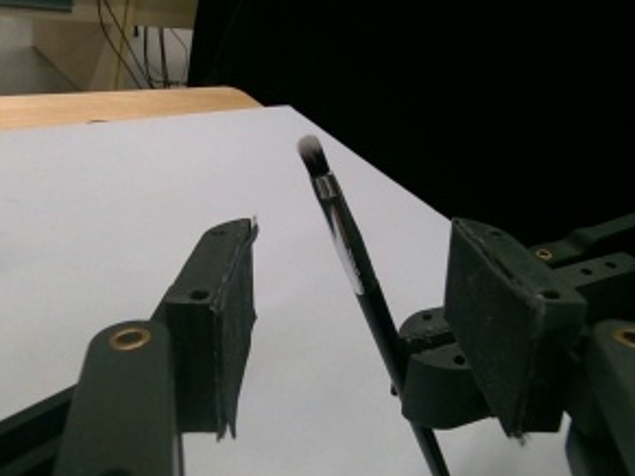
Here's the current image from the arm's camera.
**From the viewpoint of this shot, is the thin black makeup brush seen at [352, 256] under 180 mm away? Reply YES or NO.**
YES

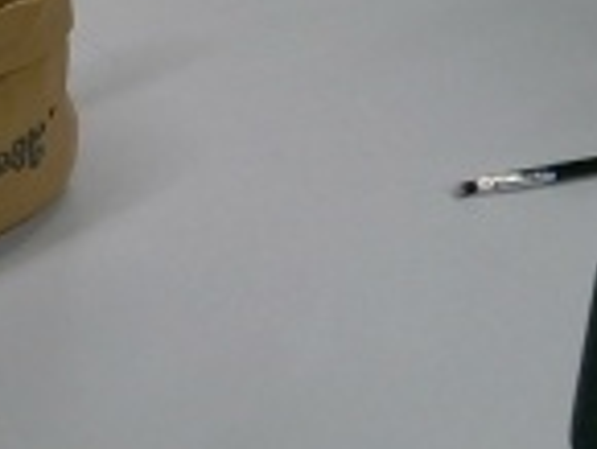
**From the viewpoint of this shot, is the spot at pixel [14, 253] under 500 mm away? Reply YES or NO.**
YES

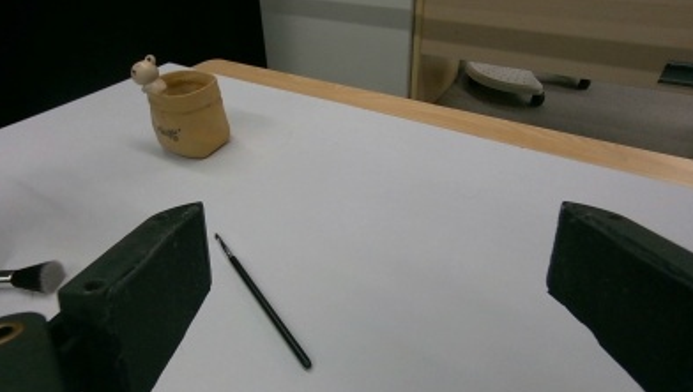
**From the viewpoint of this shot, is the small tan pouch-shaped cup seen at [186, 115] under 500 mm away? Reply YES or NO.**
YES

